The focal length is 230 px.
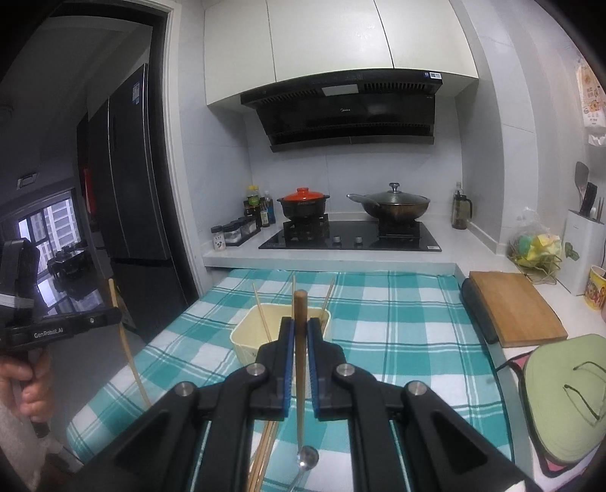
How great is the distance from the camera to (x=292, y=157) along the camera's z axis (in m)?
1.26

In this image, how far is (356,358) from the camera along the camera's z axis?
0.45 meters

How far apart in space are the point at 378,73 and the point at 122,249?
165.2 centimetres

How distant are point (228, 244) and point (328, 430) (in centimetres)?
92.0

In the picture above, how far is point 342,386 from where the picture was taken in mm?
70

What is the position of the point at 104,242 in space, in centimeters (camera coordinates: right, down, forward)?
(-140.0, -13.7, 124.1)

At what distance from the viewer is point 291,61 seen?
70.6cm

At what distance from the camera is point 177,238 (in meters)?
0.90

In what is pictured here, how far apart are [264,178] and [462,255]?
1153 millimetres

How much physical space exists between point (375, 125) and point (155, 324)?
176.1 cm

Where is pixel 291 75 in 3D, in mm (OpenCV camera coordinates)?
(-29, -769, 736)

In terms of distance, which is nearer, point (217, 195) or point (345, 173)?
point (217, 195)

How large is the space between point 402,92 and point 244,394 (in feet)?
3.80

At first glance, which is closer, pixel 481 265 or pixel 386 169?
pixel 481 265

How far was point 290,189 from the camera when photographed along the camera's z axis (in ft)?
4.41

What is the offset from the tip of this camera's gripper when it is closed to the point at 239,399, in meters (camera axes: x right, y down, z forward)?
(-0.019, 0.005, -0.069)

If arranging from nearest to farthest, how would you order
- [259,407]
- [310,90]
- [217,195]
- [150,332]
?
[259,407] → [310,90] → [217,195] → [150,332]

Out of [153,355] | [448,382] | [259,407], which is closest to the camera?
[259,407]

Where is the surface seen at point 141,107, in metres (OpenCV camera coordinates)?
(-0.732, -0.716, 0.713)

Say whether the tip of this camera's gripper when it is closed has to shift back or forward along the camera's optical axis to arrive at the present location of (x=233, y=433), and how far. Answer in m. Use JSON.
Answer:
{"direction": "back", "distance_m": 0.081}

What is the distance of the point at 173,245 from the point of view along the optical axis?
36.65 inches

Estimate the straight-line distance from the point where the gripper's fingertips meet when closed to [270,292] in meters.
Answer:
0.63

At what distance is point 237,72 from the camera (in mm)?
781

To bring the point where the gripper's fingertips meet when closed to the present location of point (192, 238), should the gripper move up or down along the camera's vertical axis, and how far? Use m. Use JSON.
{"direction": "up", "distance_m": 0.137}

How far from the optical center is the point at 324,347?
0.293 feet

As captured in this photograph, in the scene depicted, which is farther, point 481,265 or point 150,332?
point 150,332

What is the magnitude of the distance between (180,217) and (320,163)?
80.4 cm
